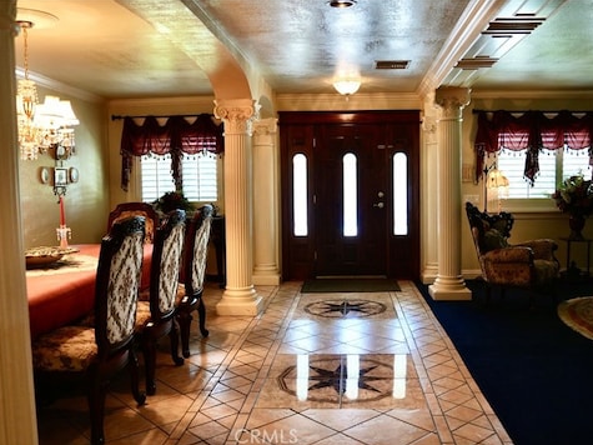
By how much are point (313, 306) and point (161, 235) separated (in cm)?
273

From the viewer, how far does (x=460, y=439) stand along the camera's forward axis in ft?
9.19

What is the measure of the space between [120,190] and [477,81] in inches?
190

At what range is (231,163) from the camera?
5.59 meters

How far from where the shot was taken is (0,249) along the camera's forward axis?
1.56 m

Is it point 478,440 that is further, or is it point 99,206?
point 99,206

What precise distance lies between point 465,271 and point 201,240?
13.8ft

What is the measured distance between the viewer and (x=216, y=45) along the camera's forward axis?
4.16 meters

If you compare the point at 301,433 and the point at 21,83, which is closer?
the point at 301,433

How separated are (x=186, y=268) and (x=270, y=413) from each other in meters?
1.50

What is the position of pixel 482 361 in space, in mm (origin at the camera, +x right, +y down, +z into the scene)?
(1294, 969, 3986)

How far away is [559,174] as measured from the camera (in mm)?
7296

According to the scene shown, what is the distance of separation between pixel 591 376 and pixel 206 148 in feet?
17.8

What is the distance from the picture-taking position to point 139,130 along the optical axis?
778cm

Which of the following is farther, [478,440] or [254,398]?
[254,398]

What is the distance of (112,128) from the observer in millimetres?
7907

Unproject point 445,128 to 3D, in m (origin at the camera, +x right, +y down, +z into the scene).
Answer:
(1.58, -1.00, 6.12)

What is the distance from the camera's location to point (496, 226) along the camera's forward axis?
6.37m

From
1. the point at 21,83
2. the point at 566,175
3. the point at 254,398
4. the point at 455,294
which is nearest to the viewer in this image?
the point at 254,398

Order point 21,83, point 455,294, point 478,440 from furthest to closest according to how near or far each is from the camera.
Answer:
point 455,294
point 21,83
point 478,440

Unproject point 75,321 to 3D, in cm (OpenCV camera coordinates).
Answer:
(-128, 57, 345)

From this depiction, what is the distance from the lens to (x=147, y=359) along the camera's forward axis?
3.60 metres

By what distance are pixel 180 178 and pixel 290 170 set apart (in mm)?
1464
